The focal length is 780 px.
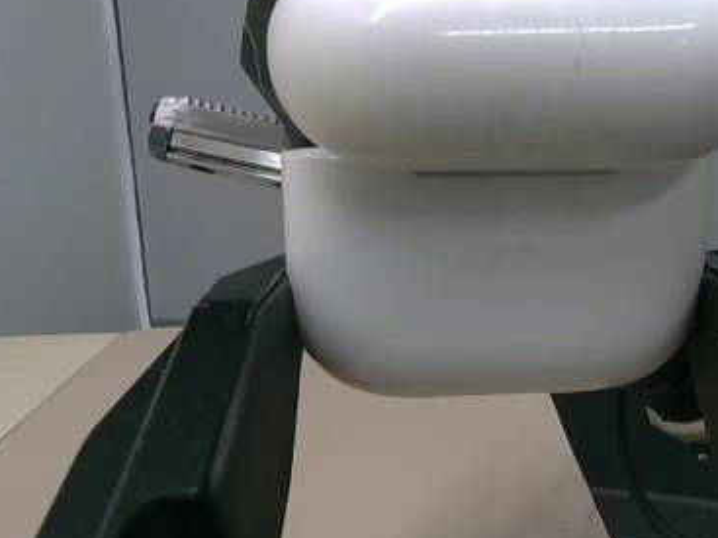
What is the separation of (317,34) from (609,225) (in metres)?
0.037

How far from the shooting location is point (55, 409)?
23.24 inches

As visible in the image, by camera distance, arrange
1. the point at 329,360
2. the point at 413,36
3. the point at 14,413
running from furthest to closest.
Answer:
the point at 14,413, the point at 329,360, the point at 413,36

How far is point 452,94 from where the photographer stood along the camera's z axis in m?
0.069

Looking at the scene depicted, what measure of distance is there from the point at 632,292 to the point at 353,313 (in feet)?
0.102

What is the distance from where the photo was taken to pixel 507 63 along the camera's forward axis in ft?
0.221

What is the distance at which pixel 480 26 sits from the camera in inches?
2.63

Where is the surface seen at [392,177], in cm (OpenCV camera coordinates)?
(0.4, -1.0, 8.1)

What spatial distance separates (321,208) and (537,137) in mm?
25

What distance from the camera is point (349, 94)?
0.228ft

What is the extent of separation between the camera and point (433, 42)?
6.7cm

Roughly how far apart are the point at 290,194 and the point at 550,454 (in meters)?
0.400

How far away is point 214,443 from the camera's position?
0.210 feet

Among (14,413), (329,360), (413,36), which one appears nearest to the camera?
(413,36)

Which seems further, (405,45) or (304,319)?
(304,319)

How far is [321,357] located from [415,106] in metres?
0.036

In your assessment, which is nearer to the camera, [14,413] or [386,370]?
[386,370]

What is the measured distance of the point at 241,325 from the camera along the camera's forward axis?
8.0 cm

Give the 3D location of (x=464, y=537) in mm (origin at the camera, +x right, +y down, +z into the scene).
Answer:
(52, 132, 380)

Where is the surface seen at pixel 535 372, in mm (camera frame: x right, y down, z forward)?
(20, 12, 86)

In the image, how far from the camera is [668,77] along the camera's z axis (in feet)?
0.222

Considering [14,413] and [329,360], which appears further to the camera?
[14,413]

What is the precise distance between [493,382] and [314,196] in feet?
0.096
